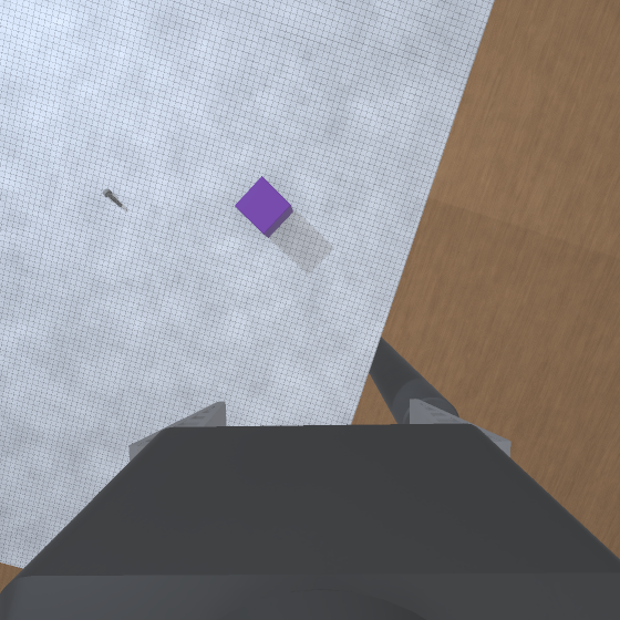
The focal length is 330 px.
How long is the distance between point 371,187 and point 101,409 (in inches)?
21.43

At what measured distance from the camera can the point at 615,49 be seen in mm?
1262

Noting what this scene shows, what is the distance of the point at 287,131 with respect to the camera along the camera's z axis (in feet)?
1.548

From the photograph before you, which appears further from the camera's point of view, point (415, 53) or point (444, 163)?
point (444, 163)

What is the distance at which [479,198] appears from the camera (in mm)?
1332

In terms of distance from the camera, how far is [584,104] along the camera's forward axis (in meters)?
1.287

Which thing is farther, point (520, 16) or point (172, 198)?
point (520, 16)

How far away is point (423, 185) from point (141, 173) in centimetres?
41.4

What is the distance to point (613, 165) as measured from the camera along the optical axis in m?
1.315

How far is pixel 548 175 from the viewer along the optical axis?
1321 millimetres

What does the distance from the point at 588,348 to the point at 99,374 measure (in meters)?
1.771

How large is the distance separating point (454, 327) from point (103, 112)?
1.350m

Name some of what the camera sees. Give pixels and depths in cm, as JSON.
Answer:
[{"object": "bolt", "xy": [111, 196], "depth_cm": 47.6}, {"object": "cube", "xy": [265, 207], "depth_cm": 43.3}]

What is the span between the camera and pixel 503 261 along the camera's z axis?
1364mm

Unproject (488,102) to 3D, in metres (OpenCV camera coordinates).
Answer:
(0.702, -0.815, 1.287)

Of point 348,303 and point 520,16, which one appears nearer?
point 348,303

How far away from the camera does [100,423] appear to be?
1.731ft

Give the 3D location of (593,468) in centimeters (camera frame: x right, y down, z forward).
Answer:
(128.0, 71.6, 147.7)
